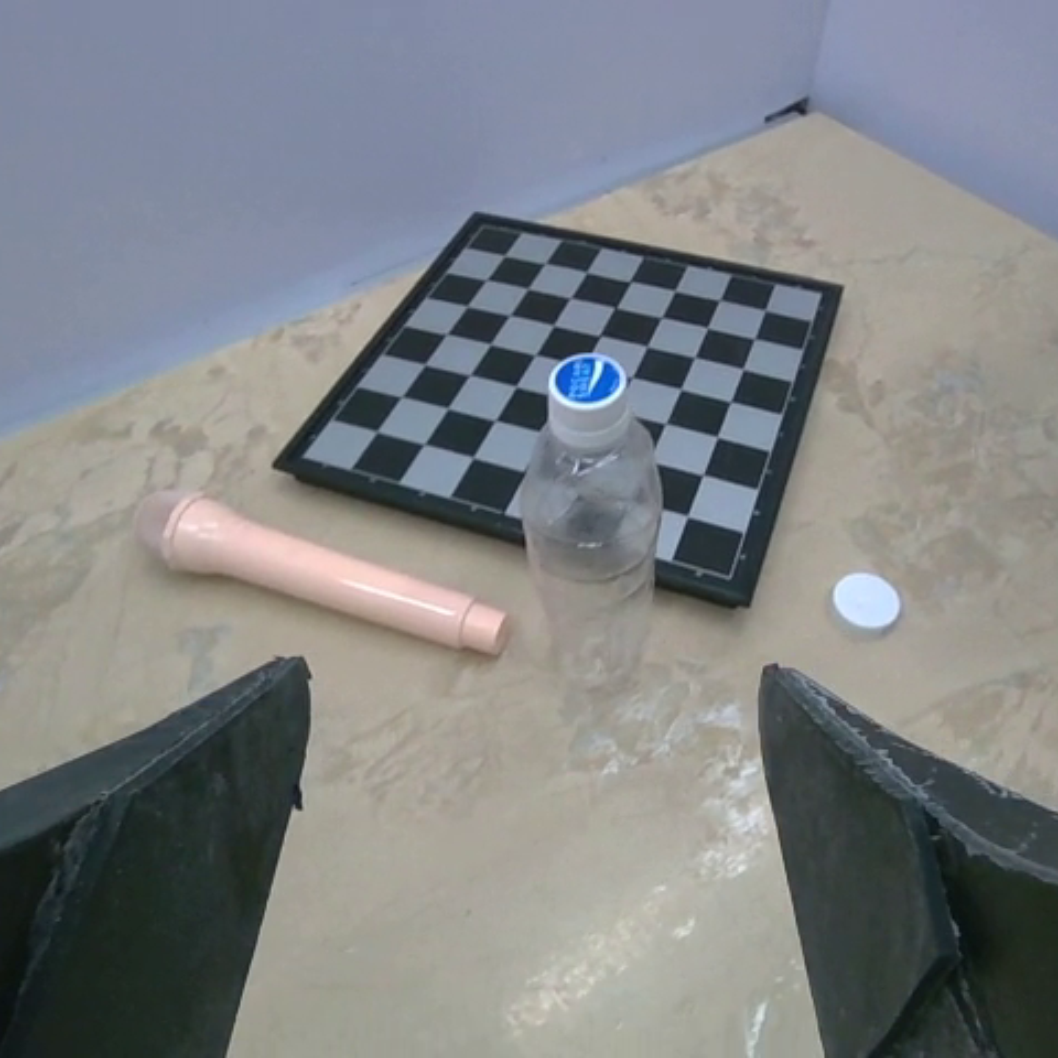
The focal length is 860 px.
The white cap at 589,408 is approximately three centimetres in width.
The white cap at 589,408 is at a depth of thirty-two centimetres.
The white cap at 589,408 and the chessboard at 426,428 sit about twenty-eight centimetres from each other.
The true width of the bottle is six centimetres.
